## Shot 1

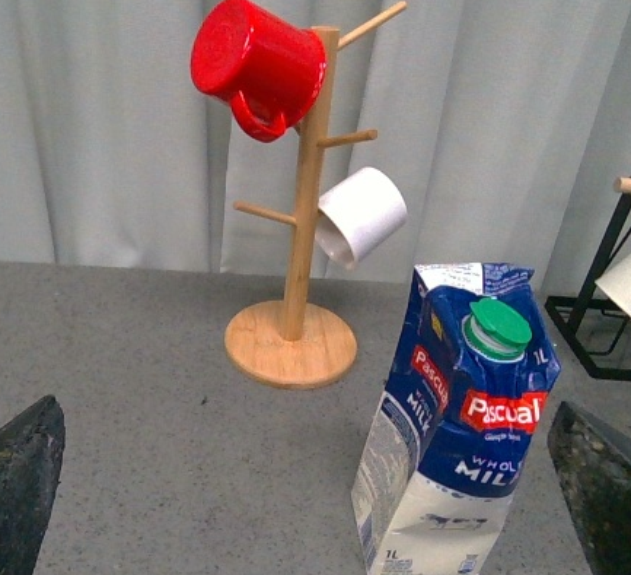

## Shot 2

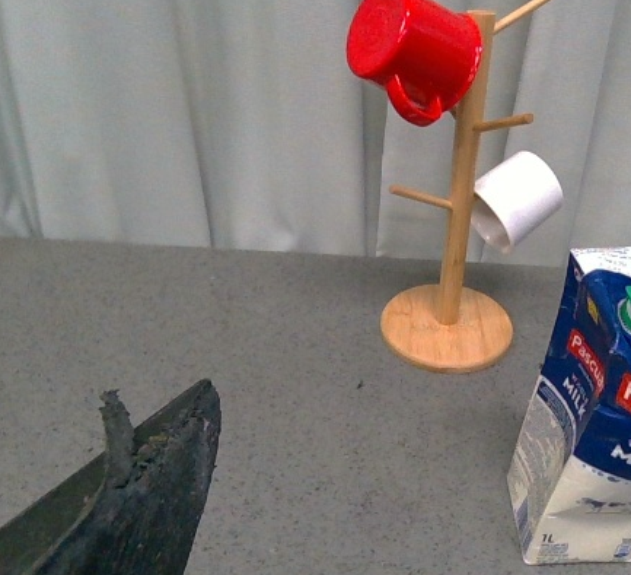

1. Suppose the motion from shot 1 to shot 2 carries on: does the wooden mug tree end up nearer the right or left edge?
right
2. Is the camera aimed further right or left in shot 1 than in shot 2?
right
